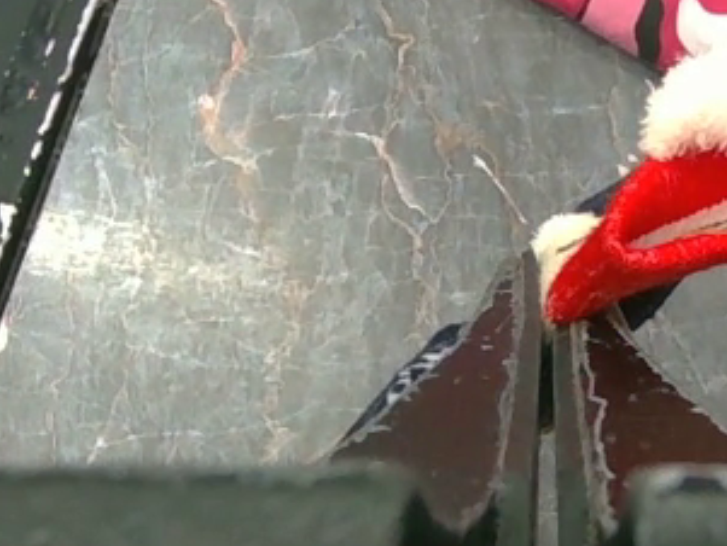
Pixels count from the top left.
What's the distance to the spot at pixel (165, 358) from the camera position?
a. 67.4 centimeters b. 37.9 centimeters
b
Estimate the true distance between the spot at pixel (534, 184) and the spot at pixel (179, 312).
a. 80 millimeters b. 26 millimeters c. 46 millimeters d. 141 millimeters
d
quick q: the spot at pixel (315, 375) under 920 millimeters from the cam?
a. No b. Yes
b
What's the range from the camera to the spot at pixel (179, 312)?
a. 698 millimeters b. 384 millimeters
b
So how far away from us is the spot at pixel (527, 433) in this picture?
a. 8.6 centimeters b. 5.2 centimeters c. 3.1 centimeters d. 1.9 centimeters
a
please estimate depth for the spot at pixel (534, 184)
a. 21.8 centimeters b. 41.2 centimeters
b
